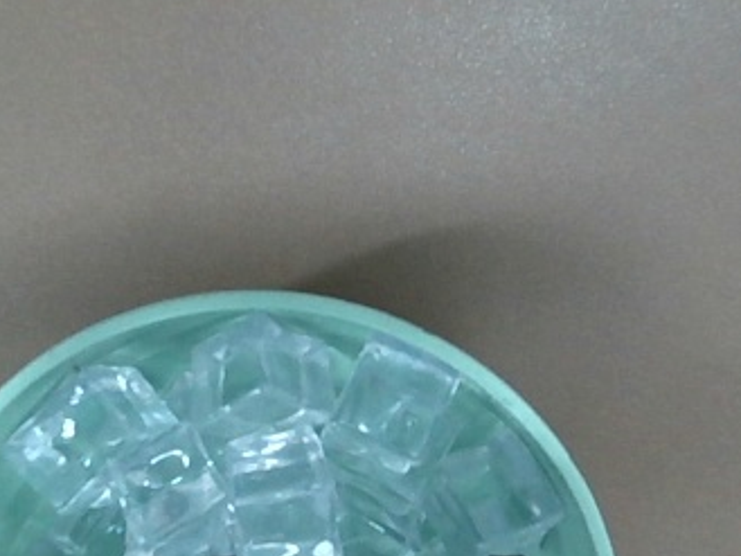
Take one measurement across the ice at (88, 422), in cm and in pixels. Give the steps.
True size ≈ 3.1 cm
Edge pixels: (20, 474), (145, 381)
Size in pixels = √((145 − 20)² + (474 − 381)²) = 156 px
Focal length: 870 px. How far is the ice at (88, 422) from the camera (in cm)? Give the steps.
Depth = focal length × true size / size in pixels = 870 × 3.1 / 156 = 17.3 cm
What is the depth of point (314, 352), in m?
0.19
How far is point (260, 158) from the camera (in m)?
0.20
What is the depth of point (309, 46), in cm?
19.7
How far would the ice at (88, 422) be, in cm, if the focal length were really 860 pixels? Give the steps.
Depth = focal length × true size / size in pixels = 860 × 3.1 / 156 = 17.1 cm
